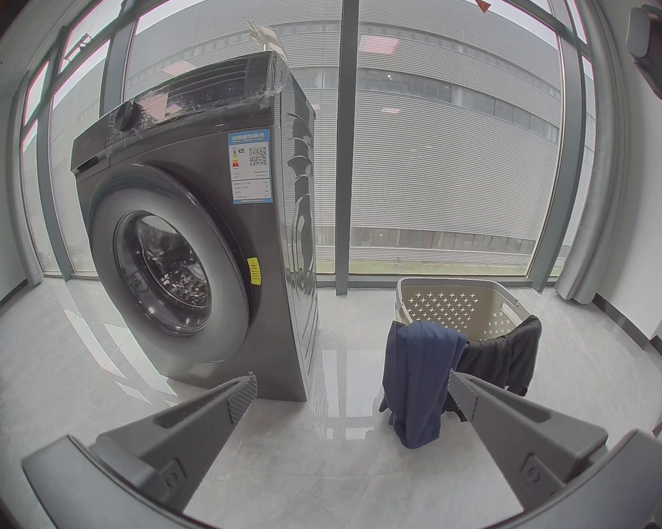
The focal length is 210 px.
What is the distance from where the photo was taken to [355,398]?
1.928ft

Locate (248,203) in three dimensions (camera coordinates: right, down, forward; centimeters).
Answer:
(-13.1, -9.7, 31.2)

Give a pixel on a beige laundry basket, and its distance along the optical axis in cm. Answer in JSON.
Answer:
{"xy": [458, 303], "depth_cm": 61.3}

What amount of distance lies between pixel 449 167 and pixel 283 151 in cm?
103.2

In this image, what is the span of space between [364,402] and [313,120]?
2.938 feet

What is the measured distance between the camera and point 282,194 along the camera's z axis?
1.068ft

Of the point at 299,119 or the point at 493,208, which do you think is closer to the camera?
the point at 299,119

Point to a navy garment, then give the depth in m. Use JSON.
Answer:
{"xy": [418, 379], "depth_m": 0.370}

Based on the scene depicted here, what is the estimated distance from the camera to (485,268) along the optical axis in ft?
3.97

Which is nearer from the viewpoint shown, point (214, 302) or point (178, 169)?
point (178, 169)

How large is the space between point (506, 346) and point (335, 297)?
0.86m

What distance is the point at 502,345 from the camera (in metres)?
0.36

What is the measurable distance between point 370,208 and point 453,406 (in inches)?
37.93

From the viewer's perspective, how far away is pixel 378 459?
404 mm

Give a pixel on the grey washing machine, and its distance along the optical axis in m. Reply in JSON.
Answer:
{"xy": [204, 232], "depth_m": 0.295}

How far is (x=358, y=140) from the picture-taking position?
37.04 inches

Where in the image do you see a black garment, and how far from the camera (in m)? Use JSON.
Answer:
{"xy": [507, 359], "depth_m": 0.357}

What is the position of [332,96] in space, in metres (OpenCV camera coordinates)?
(-0.007, -0.787, 0.813)

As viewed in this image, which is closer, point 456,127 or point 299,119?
point 299,119

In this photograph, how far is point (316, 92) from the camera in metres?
0.81

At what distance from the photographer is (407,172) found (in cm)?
99.5
